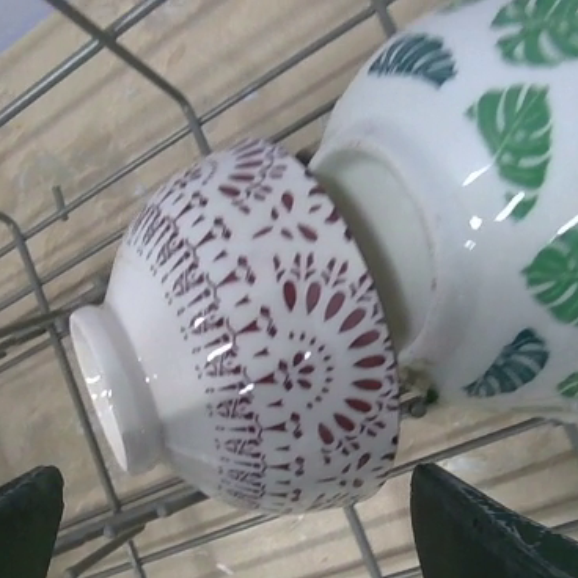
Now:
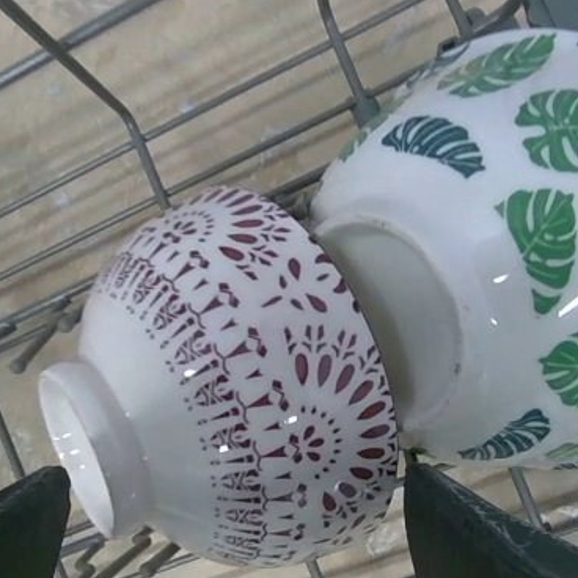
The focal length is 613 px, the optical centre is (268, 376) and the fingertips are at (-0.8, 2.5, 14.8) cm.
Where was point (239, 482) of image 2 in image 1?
[233, 411]
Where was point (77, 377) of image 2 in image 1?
[94, 317]
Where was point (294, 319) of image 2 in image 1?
[283, 248]
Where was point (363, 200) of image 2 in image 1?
[350, 128]
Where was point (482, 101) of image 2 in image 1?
[463, 12]
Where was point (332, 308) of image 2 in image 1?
[322, 237]
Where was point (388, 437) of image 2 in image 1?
[385, 368]
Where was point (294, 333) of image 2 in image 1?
[283, 261]
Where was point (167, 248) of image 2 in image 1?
[174, 193]
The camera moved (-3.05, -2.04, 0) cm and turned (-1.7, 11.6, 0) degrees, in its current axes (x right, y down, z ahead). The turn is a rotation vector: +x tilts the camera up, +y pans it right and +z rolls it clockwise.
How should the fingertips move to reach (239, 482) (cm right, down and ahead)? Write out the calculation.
Match in image 1: (233, 411)
Lens distortion: small
Without the rotation = (233, 411) rotated by (1.7, -11.6, 0) degrees = (105, 394)
Shift in x = 105 − 239 = -134 px
Pixels from centre = 105 − 268 = -163 px
Depth = (focal length × move right − pixels from centre × move ahead) / shift = (613 × (-3.05) − (-163) × 0) / (-134) = (-1869.65 − 0) / (-134) = -1869.65 / (-134) = 14.0 cm
Right of the camera = (x − centre x) × depth / focal length = (239 − 268) × 14.0 / 613 = -0.7 cm
Down from the camera = (y − centre y) × depth / focal length = (482 − 376) × 14.0 / 613 = 2.4 cm
From the fingertips = (right, down, depth) − fingertips = (-0.7, 2.4, 14.0) − (-0.8, 2.5, 14.8) = (0.1, -0.1, -0.8) cm
Is that point where the fingertips would close? yes
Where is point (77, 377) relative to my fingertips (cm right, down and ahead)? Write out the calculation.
Match in image 1: (94, 317)
Lens distortion: small
Without the rotation = (94, 317) rotated by (1.7, -11.6, 0) degrees = (-51, 293)
Shift in x = -51 − 77 = -128 px
Pixels from centre = -51 − 268 = -319 px
Depth = (focal length × move right − pixels from centre × move ahead) / shift = (613 × (-3.05) − (-319) × 0) / (-128) = (-1869.65 − 0) / (-128) = -1869.65 / (-128) = 14.6 cm
Right of the camera = (x − centre x) × depth / focal length = (77 − 268) × 14.6 / 613 = -4.5 cm
Down from the camera = (y − centre y) × depth / focal length = (377 − 376) × 14.6 / 613 = 0.0 cm
From the fingertips = (right, down, depth) − fingertips = (-4.5, 0.0, 14.6) − (-0.8, 2.5, 14.8) = (-3.7, -2.5, -0.2) cm
Is that point where the fingertips would close? no
